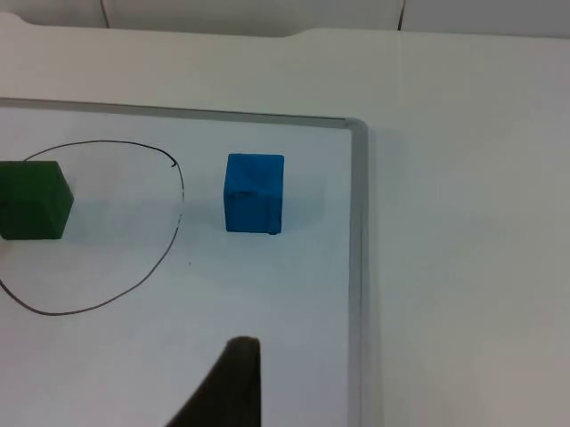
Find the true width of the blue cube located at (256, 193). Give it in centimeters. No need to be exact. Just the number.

5

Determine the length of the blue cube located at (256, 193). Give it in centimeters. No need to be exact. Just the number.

7

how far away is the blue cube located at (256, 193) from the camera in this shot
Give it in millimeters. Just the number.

448

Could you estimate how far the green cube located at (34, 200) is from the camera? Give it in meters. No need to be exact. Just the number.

0.44

